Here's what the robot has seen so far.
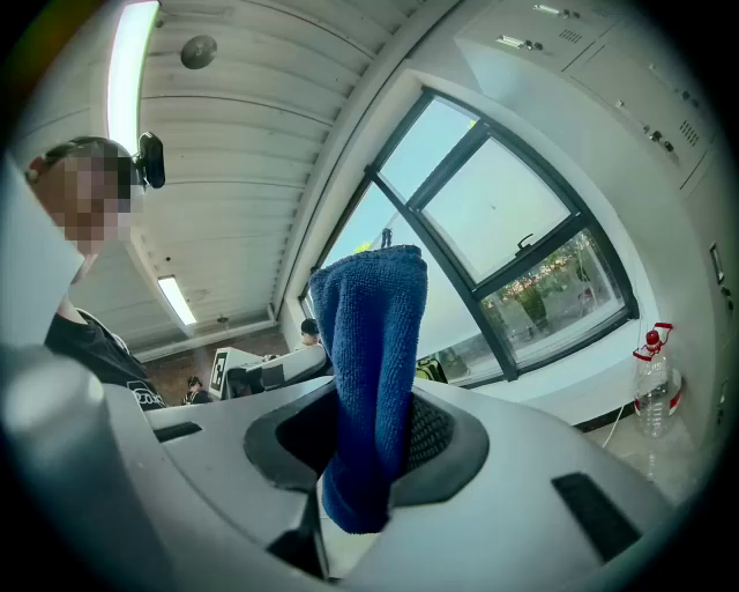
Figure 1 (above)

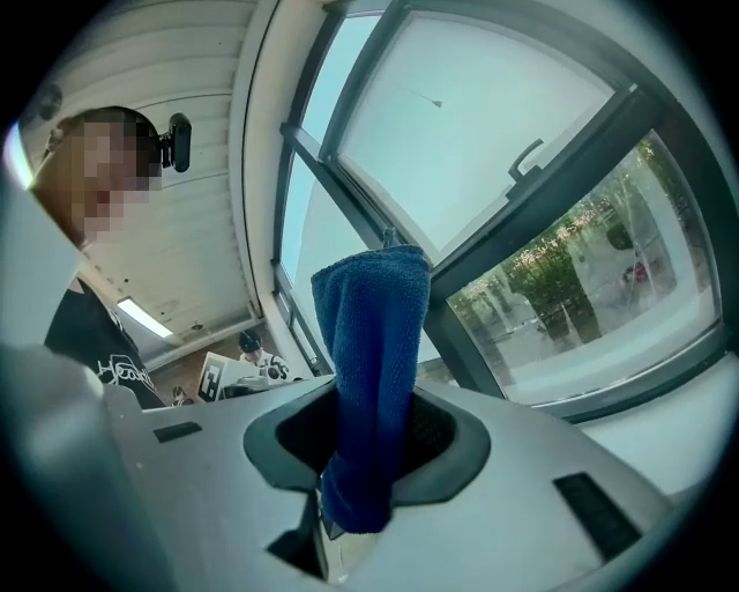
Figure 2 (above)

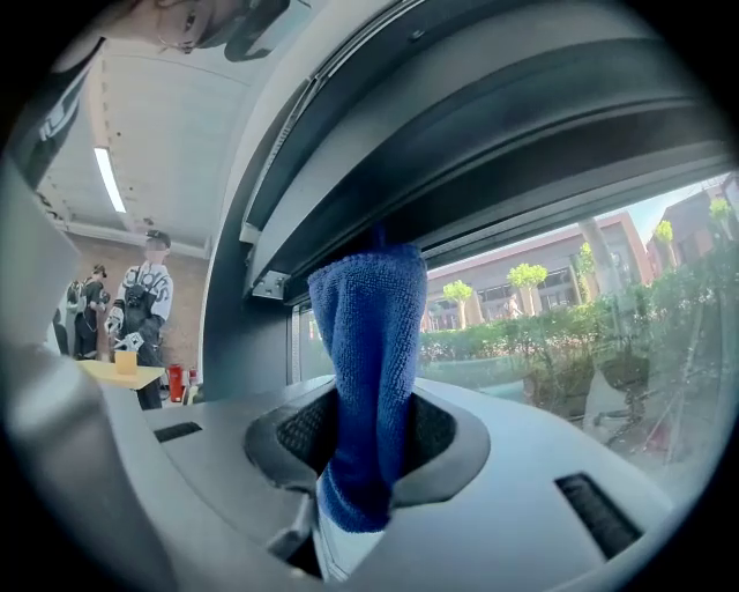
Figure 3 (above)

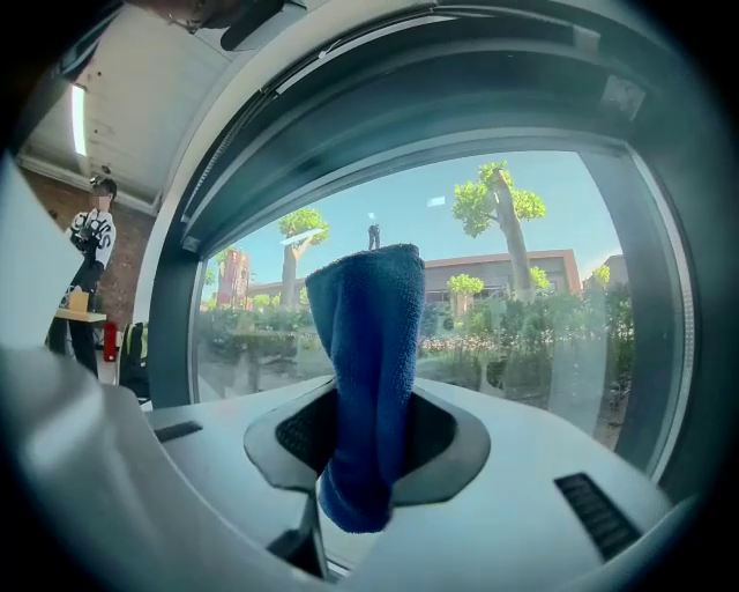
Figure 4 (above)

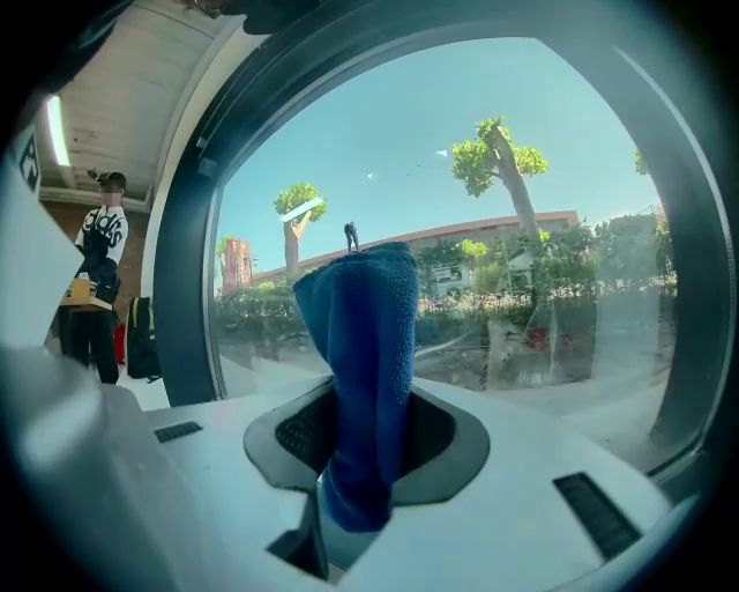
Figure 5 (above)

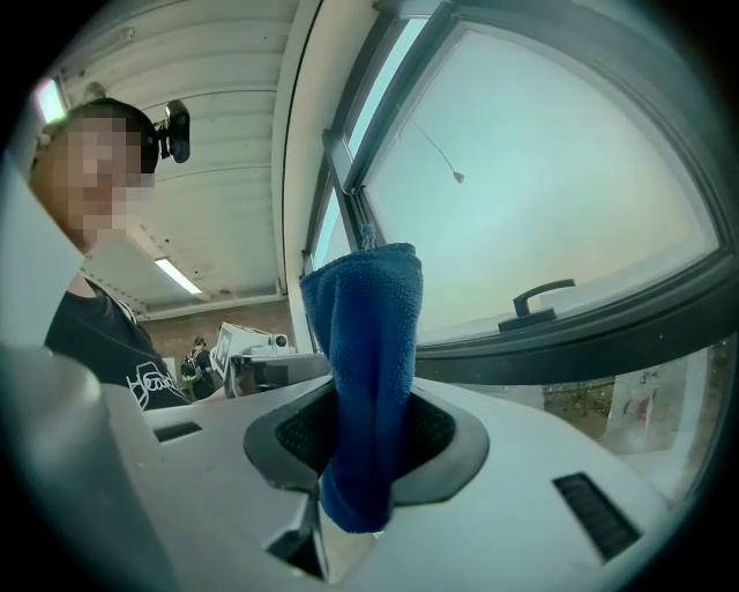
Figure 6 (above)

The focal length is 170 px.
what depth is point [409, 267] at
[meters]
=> 0.08
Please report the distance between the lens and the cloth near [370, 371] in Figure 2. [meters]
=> 0.08
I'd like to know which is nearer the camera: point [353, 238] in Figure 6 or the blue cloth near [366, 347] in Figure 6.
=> blue cloth near [366, 347] in Figure 6
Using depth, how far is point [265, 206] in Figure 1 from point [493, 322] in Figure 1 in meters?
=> 2.44
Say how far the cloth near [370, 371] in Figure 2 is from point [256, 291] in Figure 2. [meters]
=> 3.31
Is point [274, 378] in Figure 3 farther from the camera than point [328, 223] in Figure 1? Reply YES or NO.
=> NO
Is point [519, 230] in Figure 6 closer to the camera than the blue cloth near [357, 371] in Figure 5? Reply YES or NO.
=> NO
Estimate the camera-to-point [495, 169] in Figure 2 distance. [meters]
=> 0.35
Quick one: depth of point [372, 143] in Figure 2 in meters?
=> 0.59
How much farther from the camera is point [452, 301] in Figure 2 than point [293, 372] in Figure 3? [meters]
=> 0.43
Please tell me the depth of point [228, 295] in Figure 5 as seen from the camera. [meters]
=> 0.35
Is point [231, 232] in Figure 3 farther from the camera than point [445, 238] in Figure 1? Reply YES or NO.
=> NO
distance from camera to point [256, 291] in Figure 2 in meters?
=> 2.73
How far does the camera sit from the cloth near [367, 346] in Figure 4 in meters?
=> 0.08
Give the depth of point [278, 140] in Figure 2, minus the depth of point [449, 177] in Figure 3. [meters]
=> 0.94
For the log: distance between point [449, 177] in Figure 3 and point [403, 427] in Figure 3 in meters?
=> 0.12
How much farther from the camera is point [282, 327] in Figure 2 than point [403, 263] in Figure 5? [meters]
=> 2.74
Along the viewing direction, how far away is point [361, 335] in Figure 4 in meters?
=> 0.08
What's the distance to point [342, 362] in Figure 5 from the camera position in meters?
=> 0.08
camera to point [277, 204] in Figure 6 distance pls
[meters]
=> 1.62
